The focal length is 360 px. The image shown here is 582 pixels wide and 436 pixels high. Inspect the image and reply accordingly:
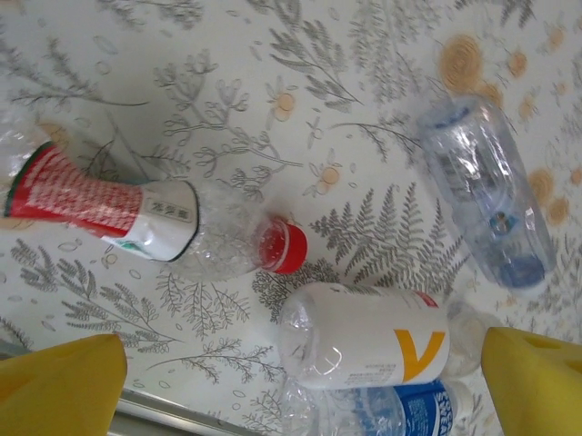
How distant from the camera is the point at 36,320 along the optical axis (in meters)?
0.20

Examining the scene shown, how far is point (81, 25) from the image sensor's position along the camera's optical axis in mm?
177

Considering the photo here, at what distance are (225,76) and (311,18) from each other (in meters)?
0.06

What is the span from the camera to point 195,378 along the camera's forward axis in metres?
0.25

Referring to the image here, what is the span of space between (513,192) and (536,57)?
13.0cm

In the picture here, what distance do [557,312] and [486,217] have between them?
0.759 ft

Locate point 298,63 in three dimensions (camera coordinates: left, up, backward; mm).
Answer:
(-3, 96, -219)

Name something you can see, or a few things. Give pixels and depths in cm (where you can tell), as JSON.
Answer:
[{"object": "red-label bottle", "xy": [99, 204], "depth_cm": 12.8}, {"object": "clear bottle", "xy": [486, 191]}]

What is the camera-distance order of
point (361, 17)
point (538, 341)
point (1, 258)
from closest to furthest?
point (538, 341), point (1, 258), point (361, 17)

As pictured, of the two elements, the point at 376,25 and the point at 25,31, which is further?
the point at 376,25

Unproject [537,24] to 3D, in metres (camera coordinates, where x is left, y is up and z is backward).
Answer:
(-0.191, 0.152, -0.275)

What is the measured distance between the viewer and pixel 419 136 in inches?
10.22

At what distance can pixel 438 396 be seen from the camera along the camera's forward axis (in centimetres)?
26.5

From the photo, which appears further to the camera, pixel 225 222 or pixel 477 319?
pixel 477 319

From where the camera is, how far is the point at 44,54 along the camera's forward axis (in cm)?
17.5

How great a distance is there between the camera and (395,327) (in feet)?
0.71

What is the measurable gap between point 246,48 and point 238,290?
0.15 m

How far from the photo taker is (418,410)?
0.830 feet
